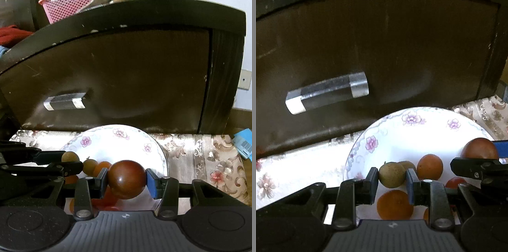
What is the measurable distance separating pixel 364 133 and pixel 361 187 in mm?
103

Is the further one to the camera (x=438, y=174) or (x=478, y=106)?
(x=478, y=106)

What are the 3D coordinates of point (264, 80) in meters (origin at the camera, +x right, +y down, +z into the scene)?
(-0.128, -0.050, 0.148)

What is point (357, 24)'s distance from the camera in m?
0.141

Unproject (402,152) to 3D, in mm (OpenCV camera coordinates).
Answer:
(26, 33, 211)

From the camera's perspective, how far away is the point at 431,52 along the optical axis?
0.183 meters

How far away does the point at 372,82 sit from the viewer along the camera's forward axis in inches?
7.64

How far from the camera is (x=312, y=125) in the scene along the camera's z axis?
21.1cm

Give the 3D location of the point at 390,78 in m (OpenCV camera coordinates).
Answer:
(0.010, -0.056, 0.196)

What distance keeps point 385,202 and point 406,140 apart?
3.64 inches

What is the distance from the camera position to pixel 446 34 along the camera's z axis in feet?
0.551

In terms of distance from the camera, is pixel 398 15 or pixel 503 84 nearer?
pixel 398 15

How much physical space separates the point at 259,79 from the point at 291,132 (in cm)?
8.6

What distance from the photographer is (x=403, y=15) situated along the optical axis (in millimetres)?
143

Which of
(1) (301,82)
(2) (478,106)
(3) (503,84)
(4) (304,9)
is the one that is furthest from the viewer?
(3) (503,84)

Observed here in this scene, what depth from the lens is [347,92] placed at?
0.173 m

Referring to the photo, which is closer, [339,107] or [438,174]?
[438,174]

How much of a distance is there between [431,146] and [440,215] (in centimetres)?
15.7

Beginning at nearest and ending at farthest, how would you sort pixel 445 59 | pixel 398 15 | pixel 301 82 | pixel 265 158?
pixel 398 15 < pixel 301 82 < pixel 445 59 < pixel 265 158

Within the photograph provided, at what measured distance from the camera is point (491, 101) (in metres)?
0.258

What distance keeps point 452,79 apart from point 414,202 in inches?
7.20

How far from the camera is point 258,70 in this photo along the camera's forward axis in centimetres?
13.8

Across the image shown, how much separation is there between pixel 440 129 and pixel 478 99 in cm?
10.9
